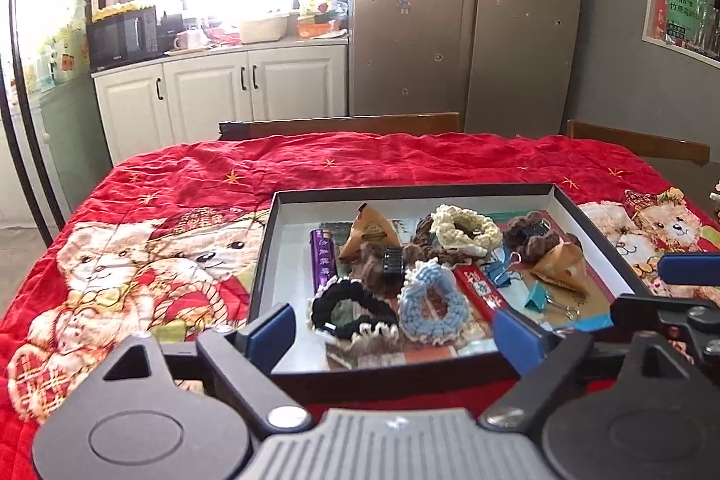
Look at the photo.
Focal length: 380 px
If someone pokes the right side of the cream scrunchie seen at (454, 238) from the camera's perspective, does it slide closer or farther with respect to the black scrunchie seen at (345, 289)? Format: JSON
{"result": "closer"}
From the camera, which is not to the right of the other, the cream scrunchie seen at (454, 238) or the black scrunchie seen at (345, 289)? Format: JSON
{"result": "the black scrunchie"}
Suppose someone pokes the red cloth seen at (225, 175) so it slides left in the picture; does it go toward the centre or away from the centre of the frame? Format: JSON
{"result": "away from the centre"}
